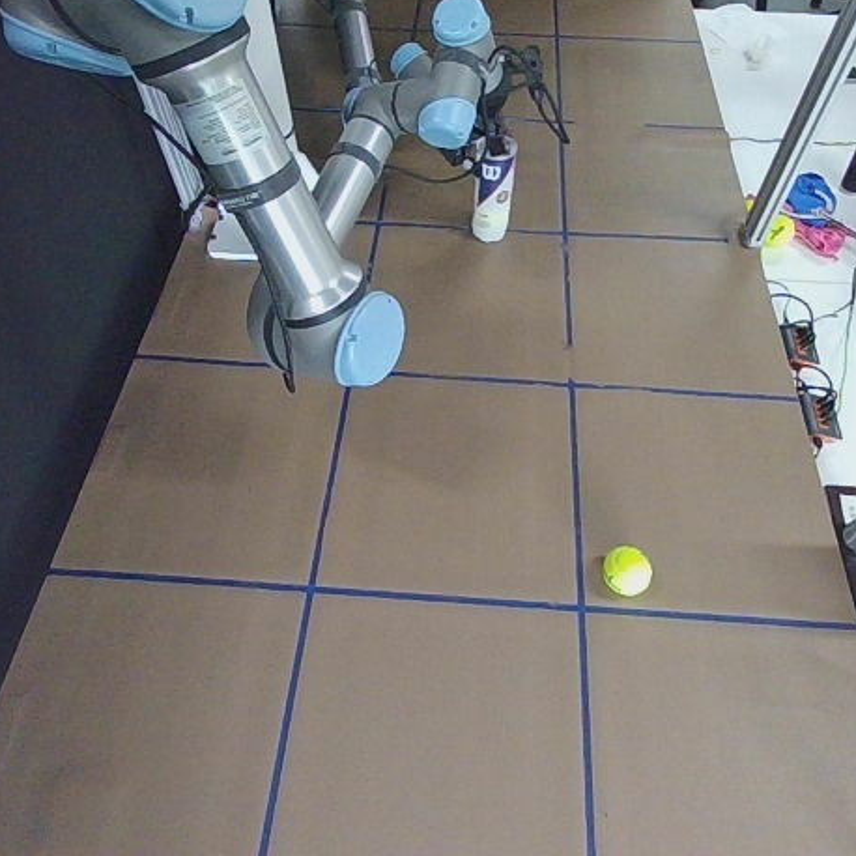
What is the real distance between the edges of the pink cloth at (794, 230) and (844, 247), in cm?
11.5
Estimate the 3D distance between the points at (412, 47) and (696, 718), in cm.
127.1
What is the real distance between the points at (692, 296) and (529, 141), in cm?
57.3
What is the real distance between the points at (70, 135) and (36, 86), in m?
0.11
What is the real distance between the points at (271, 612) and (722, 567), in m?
0.67
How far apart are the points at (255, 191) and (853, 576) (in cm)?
100.8
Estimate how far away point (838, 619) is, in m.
0.99
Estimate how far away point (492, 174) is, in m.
1.31
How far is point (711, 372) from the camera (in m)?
1.26
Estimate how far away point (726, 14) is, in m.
2.19
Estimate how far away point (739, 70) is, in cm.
202.2
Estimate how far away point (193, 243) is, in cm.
143.9
